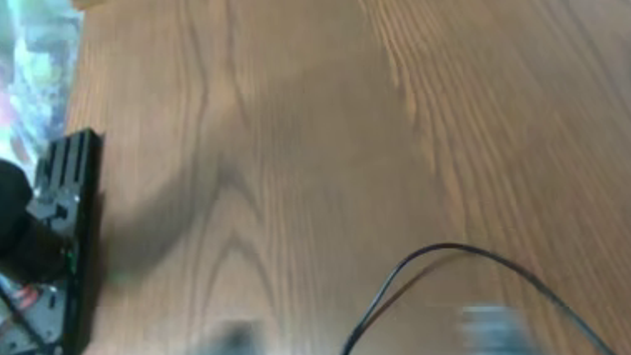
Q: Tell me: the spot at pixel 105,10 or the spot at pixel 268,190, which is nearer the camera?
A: The spot at pixel 268,190
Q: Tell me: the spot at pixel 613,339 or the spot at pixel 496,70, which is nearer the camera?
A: The spot at pixel 613,339
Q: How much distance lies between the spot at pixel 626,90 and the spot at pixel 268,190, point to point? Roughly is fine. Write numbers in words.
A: Fifteen inches
